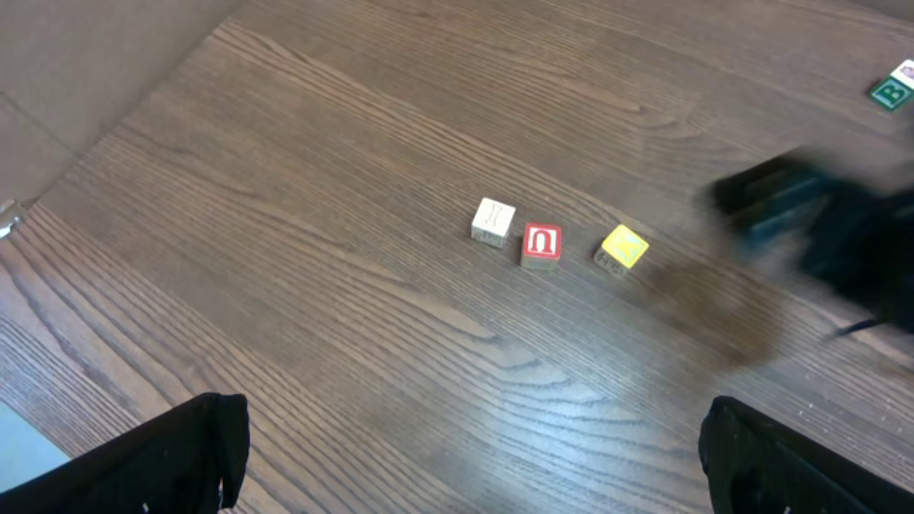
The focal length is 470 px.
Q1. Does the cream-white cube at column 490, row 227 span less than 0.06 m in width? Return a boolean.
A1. True

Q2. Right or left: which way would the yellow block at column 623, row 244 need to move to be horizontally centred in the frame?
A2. Left.

